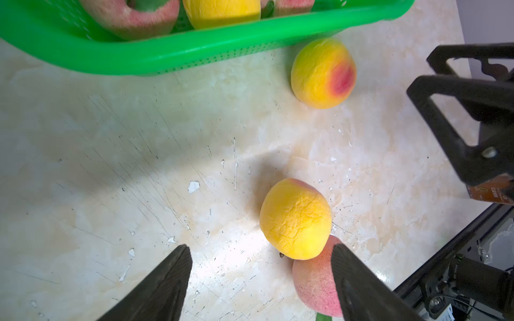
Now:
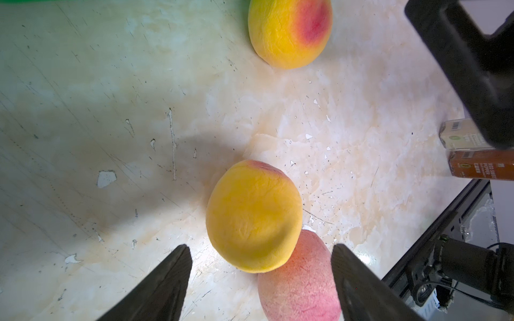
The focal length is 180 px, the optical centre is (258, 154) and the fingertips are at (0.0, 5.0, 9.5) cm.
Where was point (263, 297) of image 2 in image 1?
[298, 282]
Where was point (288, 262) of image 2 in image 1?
[318, 257]
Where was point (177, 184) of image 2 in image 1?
[236, 193]
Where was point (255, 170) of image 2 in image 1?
[297, 187]
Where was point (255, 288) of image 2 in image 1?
[289, 278]
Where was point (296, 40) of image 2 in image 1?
[329, 93]
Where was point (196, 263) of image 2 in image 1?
[247, 253]
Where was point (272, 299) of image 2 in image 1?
[306, 282]
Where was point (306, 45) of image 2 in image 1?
[336, 96]
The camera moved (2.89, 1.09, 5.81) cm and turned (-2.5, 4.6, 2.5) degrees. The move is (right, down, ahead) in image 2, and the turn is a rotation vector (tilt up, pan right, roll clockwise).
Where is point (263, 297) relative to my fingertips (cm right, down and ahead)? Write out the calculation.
In image 1: (298, 282)
Lens distortion: small
Corrected for the turn = (298, 282) rotated by (2.5, -4.6, -2.5) degrees = (287, 267)
Parallax in y = 267 − 297 = -30 px
Pixels from centre = 267 − 154 = 113 px
Depth = (focal length × move down − pixels from centre × move ahead) / parallax = (180 × 1.09 − 113 × 5.81) / (-30) = (196.2 − 656.53) / (-30) = -460.33 / (-30) = 15.3 cm
Right of the camera ≈ 0.4 cm
Down from the camera ≈ 11.4 cm
From the fingertips = (right, down, depth) − fingertips = (0.4, 11.4, 15.3) − (0.0, 5.0, 9.5) = (0.4, 6.4, 5.8) cm
Between the fingers? no
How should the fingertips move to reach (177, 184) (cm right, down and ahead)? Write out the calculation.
In image 1: (236, 193)
Lens distortion: small
Corrected for the turn = (236, 193) rotated by (2.5, -4.6, -2.5) degrees = (223, 187)
Parallax in x = 223 − 177 = 46 px
Pixels from centre = 223 − 258 = -35 px
Depth = (focal length × move right − pixels from centre × move ahead) / parallax = (180 × 2.89 − (-35) × 5.81) / 46 = (520.2 − (-203.35)) / 46 = 723.55 / 46 = 15.7 cm
Right of the camera ≈ -7.2 cm
Down from the camera ≈ 2.4 cm
From the fingertips = (right, down, depth) − fingertips = (-7.2, 2.4, 15.7) − (0.0, 5.0, 9.5) = (-7.2, -2.6, 6.2) cm
Between the fingers? no
